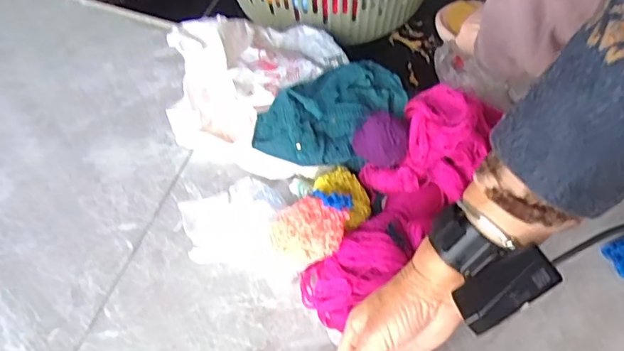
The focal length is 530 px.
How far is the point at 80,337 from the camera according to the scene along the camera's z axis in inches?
25.48

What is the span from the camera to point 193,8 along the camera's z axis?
93.6cm

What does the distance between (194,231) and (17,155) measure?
33.7cm

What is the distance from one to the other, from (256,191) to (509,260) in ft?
1.249

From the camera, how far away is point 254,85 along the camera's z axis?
25.50 inches

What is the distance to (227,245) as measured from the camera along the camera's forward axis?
670 millimetres

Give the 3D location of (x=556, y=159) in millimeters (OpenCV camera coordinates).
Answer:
(160, -10, 345)

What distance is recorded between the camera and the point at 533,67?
24.89 inches

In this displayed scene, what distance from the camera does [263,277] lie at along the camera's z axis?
668 millimetres

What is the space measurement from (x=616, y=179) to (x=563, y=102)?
0.208 ft

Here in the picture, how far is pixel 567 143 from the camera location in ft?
1.114

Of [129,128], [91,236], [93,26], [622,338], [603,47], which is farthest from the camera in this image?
[93,26]

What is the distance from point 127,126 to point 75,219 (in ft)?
0.537

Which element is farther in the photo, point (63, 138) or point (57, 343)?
point (63, 138)

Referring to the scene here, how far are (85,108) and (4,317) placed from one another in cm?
33.1

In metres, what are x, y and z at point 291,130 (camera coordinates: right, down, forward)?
(-0.025, -0.055, 0.641)

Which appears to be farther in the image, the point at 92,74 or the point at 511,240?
the point at 92,74

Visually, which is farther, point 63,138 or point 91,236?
point 63,138

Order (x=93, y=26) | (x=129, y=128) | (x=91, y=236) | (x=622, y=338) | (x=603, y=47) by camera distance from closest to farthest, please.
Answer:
(x=603, y=47) → (x=622, y=338) → (x=91, y=236) → (x=129, y=128) → (x=93, y=26)

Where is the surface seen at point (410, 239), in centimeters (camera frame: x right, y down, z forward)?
(11.3, 7.3, 60.5)

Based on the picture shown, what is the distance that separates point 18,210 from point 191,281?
0.272 meters

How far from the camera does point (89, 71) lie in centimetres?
86.1

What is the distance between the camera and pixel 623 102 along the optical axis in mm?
313
